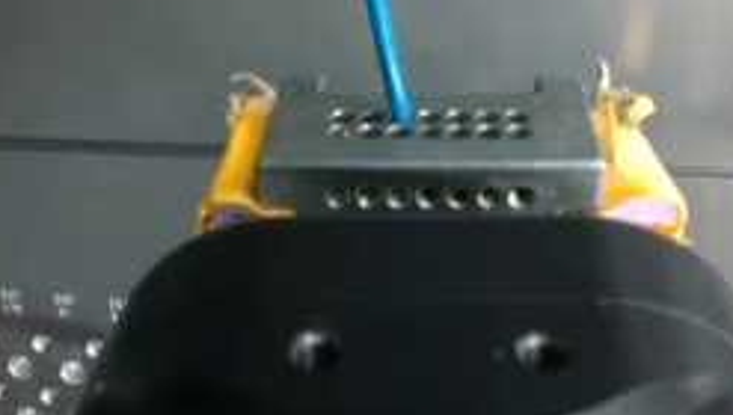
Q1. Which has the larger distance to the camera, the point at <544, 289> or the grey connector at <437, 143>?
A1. the grey connector at <437, 143>

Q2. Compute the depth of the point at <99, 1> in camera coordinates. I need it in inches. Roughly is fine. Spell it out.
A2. ten inches

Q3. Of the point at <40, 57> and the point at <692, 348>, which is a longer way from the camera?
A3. the point at <40, 57>

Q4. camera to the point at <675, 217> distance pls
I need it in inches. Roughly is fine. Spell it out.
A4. five inches

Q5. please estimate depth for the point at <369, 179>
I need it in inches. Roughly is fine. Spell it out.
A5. four inches

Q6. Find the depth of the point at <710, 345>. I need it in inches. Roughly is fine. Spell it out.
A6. three inches

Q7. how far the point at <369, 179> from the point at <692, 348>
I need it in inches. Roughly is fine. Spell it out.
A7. two inches

